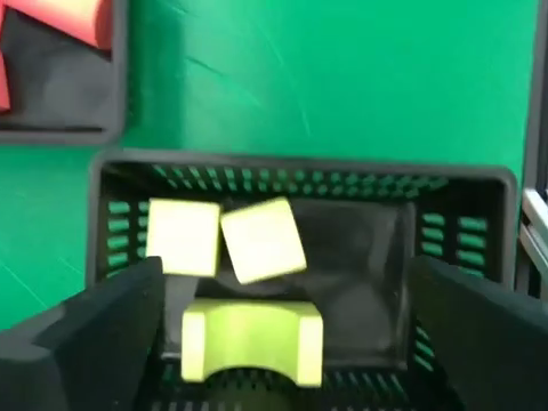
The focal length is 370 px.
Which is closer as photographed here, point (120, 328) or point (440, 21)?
point (120, 328)

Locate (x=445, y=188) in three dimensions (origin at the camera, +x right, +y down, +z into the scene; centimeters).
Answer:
(8.0, -0.8, 17.7)

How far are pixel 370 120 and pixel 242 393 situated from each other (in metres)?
0.161

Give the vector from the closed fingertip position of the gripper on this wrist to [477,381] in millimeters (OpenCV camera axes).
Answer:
(39, 17, -31)

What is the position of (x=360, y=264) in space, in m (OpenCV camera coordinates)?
(0.048, 0.033, 0.210)

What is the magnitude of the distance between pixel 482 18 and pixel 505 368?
0.212 m

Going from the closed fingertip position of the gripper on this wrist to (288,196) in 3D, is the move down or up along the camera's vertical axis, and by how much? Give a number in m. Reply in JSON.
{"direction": "up", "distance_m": 0.025}

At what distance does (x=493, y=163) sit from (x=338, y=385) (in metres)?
0.153

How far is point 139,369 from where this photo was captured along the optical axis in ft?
0.286

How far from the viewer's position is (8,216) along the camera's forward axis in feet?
0.635

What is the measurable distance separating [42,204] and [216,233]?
4.03 inches

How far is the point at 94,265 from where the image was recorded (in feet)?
0.512

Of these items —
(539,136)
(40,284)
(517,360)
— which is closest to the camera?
(517,360)

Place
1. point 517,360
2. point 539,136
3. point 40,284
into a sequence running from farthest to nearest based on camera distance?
point 539,136 > point 40,284 > point 517,360

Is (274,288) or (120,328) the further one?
(274,288)

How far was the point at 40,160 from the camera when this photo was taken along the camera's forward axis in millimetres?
195

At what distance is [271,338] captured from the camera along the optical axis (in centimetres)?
18.8

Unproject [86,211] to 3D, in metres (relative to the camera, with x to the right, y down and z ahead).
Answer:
(-0.104, 0.003, 0.198)

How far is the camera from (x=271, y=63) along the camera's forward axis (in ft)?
0.678

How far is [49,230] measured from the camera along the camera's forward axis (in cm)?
19.6

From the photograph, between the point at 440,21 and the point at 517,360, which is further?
the point at 440,21

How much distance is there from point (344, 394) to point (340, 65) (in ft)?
0.575

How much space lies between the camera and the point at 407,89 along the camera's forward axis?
21.4cm

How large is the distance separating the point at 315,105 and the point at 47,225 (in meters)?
0.164

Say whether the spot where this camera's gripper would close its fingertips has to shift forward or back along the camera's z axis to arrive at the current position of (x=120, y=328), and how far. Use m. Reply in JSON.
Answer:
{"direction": "back", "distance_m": 0.033}

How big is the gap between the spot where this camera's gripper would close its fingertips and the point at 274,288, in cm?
10.0

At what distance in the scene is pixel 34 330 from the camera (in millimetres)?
60
